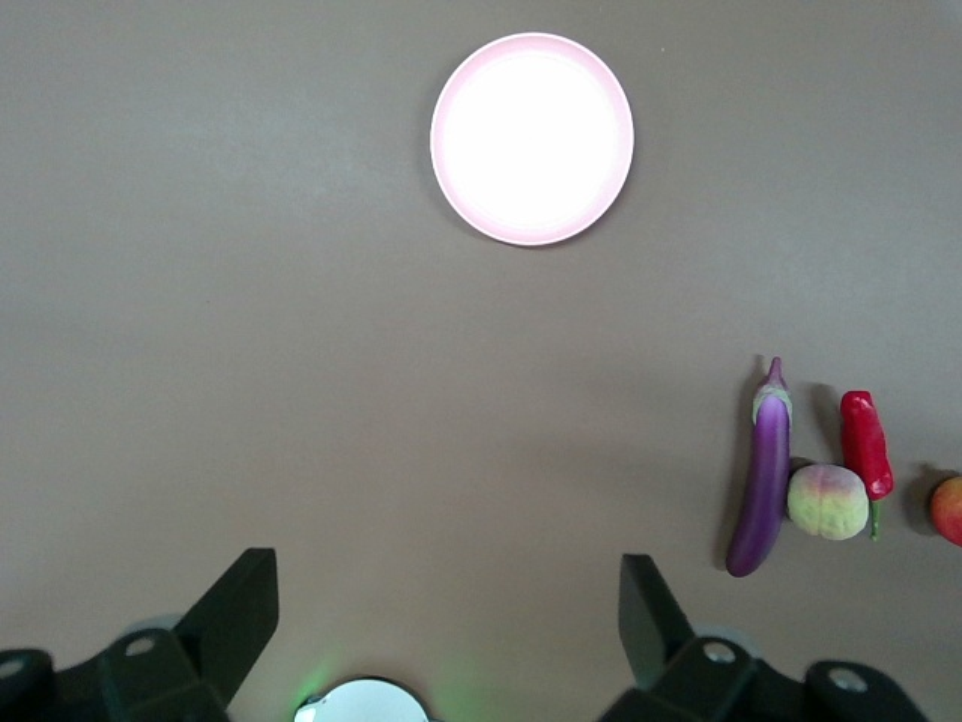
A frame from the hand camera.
Could you tell me how far apart the eggplant seen at 767,489 and the pale pink plate seen at 532,134 really are? -> Approximately 44.2 centimetres
Ignore everything else; how wide is the pale pink plate? -> Approximately 19.5 centimetres
